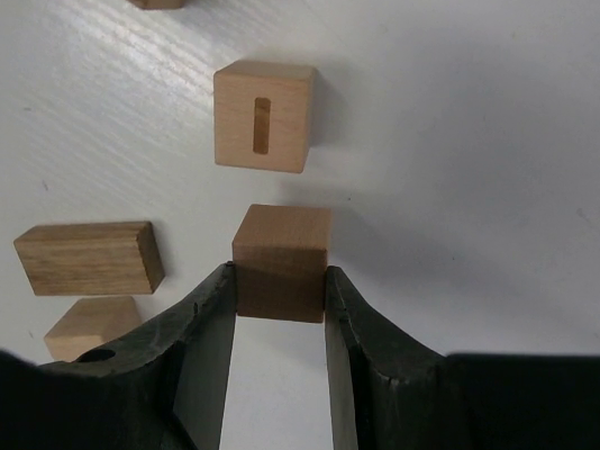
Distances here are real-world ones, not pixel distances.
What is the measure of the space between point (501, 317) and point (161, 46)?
181 mm

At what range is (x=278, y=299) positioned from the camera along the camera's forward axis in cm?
14.3

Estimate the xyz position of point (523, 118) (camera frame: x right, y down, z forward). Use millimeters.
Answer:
(80, -38, 159)

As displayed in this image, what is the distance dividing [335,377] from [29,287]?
0.185 m

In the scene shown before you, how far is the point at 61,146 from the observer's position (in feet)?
0.599

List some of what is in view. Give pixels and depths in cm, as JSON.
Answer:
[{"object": "slotted block", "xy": [264, 131], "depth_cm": 14.1}]

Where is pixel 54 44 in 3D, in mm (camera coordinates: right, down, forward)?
(-93, -68, 164)

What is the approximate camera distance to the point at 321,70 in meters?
0.159

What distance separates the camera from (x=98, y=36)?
161 mm

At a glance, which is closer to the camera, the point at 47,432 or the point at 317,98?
the point at 47,432

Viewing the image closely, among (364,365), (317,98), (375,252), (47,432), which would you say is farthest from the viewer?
(375,252)

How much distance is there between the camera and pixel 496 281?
190 millimetres

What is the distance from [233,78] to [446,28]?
7.4 cm

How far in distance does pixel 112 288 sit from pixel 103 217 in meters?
0.032

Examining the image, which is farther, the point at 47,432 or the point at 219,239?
the point at 219,239

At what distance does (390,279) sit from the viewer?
0.640 feet

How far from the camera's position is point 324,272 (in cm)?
13.8

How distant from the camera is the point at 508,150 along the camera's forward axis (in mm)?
164
